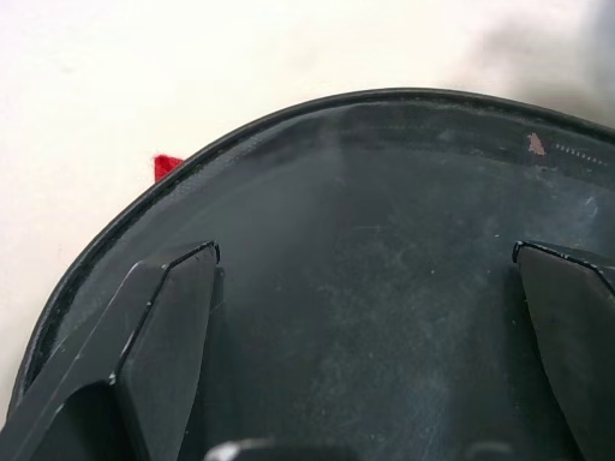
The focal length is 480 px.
What depth does the camera see point (76, 209) at? 15.2 centimetres
How far from the camera would you say point (382, 147) is? 13.8 centimetres
between point (381, 124) and point (141, 276) which is further from camera Point (381, 124)
How distant is point (381, 124) from point (382, 147)? 1.0 centimetres
